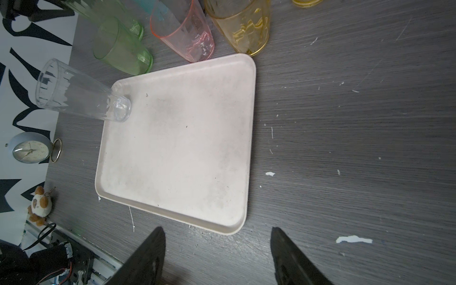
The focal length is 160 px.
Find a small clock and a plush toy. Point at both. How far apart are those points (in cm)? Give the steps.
Small clock: at (34, 149), depth ≈ 46.9 cm
Plush toy: at (40, 208), depth ≈ 45.1 cm
Gap across the image ≈ 15.9 cm
Depth gap = 46.9 - 45.1 = 1.8 cm
Total distance = √(gap across the image² + depth gap²) = √(15.9² + 1.8²) = 16.0 cm
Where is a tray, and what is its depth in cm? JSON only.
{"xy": [173, 167], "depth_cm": 30.5}
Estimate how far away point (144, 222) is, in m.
0.321
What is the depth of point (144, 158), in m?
0.340
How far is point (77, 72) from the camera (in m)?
0.284
